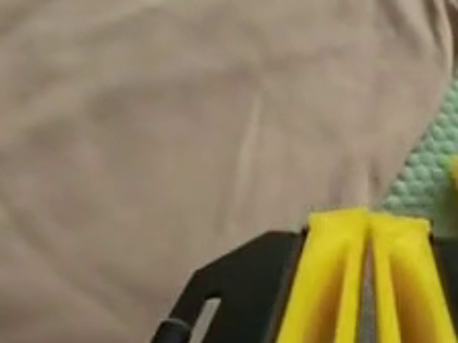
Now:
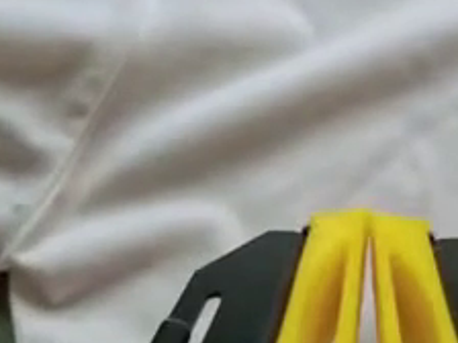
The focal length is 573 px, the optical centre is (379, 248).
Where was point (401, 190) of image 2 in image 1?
out of view
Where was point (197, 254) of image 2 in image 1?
out of view
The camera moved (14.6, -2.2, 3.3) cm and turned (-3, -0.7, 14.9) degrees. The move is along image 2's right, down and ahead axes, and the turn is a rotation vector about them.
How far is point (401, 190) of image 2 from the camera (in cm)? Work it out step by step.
In image 1: out of view, so can't triangulate
Estimated depth ≈ 25.1 cm
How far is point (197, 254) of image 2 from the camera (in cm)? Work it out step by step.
In image 1: out of view, so can't triangulate
Estimated depth ≈ 22.4 cm
